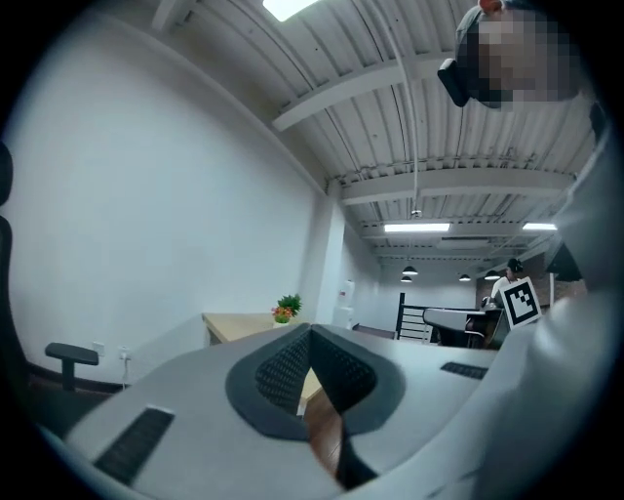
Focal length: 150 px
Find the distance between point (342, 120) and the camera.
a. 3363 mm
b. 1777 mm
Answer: b.
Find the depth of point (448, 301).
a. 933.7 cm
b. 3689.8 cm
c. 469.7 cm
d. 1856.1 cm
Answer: c.
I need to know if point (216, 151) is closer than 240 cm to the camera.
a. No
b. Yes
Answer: b.
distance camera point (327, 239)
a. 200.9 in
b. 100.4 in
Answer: b.
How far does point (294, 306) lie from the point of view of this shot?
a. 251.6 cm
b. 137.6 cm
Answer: b.
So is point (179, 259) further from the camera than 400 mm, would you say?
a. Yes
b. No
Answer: a.
